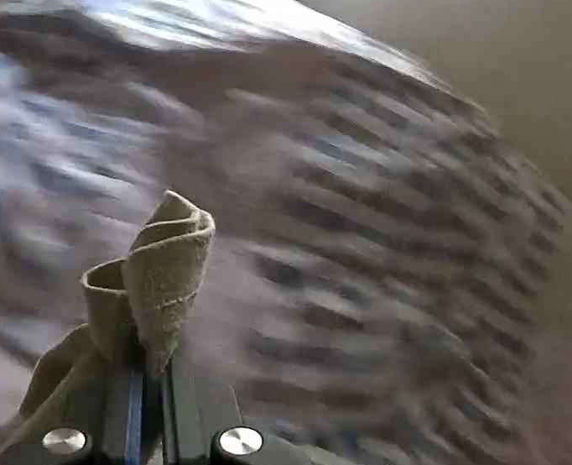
Estimate depth: the surface at (532, 318). Reply in plain English.
Estimated at 32.5 inches.

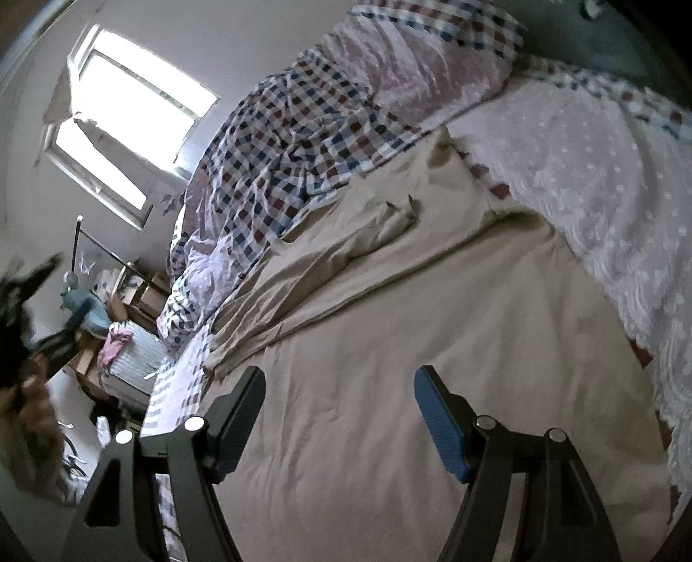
Estimate depth: the surface at (527, 311). Reply in plain English.
Estimated at 5.3 inches.

